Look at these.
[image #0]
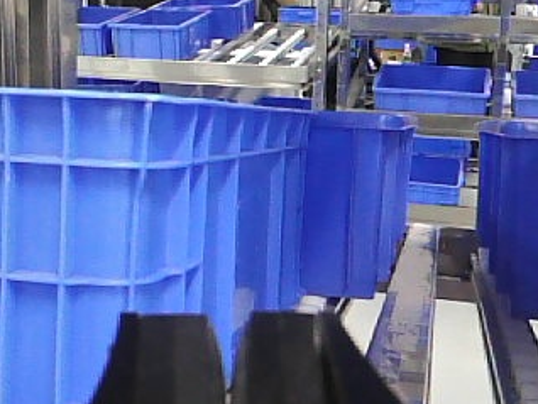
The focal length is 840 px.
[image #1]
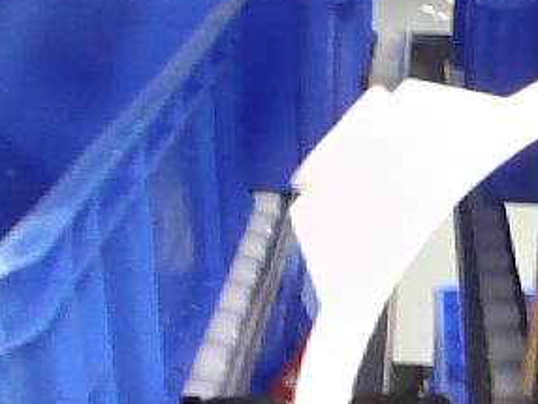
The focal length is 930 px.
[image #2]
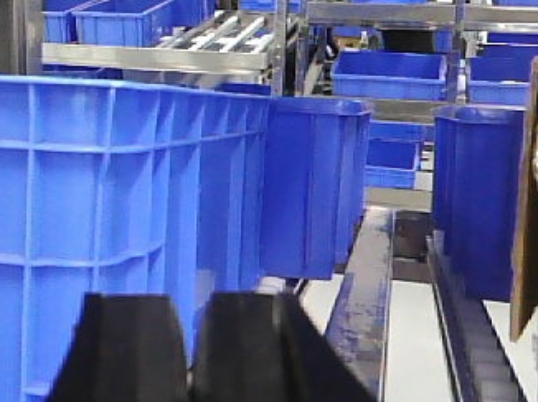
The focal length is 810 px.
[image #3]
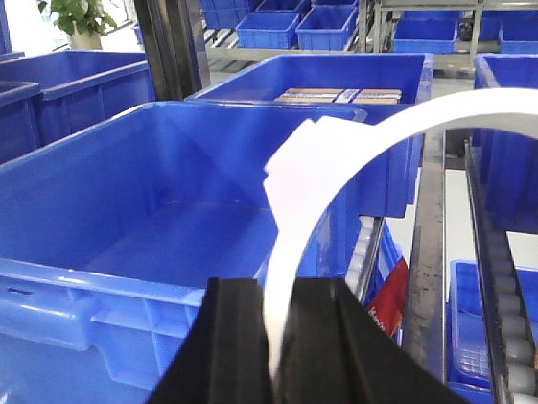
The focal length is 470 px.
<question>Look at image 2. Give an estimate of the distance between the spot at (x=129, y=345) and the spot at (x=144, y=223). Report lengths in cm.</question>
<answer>28 centimetres</answer>
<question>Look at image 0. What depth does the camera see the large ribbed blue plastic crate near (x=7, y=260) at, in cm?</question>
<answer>35 centimetres</answer>
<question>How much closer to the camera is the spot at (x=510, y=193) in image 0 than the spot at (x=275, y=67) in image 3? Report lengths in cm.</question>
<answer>30 centimetres</answer>
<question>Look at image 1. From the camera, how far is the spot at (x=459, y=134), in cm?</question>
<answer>11 centimetres</answer>
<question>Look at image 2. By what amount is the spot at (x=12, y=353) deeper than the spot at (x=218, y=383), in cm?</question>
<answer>26 centimetres</answer>
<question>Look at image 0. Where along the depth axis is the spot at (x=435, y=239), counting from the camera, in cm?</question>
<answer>105 centimetres</answer>
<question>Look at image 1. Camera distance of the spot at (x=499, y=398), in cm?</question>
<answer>50 centimetres</answer>
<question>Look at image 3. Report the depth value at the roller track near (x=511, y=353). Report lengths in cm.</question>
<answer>46 centimetres</answer>
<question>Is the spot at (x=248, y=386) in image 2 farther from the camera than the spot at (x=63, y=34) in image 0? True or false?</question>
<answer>false</answer>
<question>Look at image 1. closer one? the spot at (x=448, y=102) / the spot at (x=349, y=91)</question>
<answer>the spot at (x=448, y=102)</answer>
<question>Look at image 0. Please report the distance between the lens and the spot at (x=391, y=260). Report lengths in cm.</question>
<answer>83 centimetres</answer>
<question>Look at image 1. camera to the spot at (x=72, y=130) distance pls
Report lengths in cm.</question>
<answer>70 centimetres</answer>
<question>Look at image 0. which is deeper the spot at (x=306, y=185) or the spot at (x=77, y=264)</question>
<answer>the spot at (x=306, y=185)</answer>
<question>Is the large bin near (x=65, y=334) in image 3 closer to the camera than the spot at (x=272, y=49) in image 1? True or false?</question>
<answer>true</answer>
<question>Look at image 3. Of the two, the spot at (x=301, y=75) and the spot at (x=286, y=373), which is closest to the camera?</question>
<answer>the spot at (x=286, y=373)</answer>
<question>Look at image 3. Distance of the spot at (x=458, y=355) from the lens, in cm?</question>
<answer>98 centimetres</answer>
